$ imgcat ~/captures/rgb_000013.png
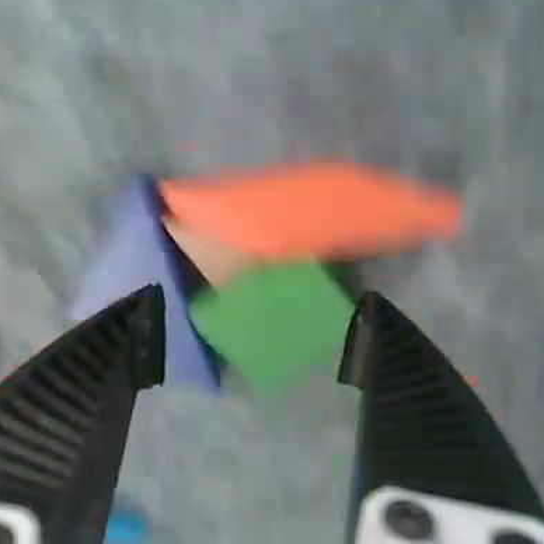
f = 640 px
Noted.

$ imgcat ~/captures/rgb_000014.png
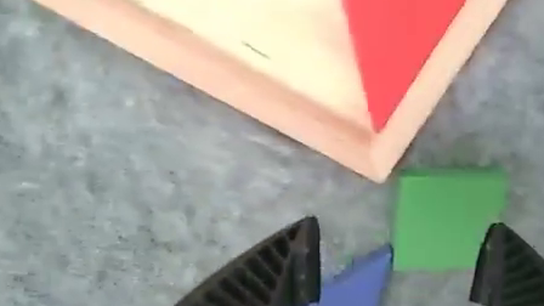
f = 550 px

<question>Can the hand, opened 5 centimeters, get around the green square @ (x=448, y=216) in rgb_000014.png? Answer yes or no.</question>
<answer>yes</answer>
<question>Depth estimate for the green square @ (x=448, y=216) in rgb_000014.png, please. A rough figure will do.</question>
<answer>About 18 centimeters.</answer>
